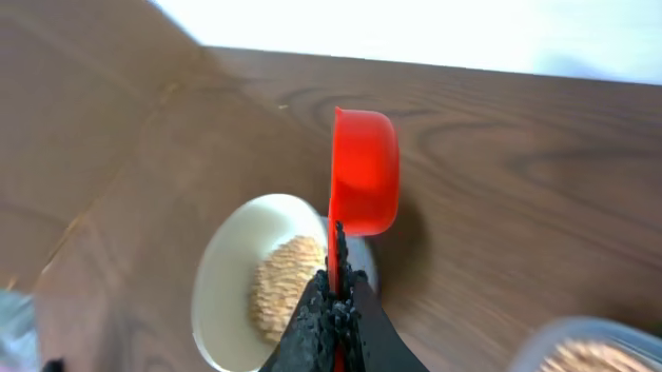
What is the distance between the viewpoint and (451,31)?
1.244ft

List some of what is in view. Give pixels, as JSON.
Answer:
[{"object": "scoop", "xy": [364, 169]}]

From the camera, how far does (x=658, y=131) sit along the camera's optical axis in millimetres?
284

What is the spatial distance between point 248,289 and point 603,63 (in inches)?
16.61

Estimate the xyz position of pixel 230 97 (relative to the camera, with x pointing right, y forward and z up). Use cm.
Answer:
(-21.5, 72.7, 19.0)

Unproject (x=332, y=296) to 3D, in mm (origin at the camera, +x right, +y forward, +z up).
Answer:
(0, 86, -28)

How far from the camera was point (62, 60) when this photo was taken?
783 mm

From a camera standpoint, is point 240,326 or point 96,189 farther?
point 96,189

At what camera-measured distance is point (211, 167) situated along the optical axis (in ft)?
2.12

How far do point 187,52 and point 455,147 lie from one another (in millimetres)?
851

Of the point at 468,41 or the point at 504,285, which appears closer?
the point at 504,285

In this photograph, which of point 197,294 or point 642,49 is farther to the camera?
point 197,294

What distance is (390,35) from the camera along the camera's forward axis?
449 millimetres

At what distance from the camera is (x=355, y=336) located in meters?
0.07

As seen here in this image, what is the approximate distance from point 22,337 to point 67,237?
31.1 centimetres

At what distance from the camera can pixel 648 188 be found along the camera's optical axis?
27.1 centimetres

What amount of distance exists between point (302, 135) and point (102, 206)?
2.088 feet

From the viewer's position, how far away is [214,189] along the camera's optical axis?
1.996ft
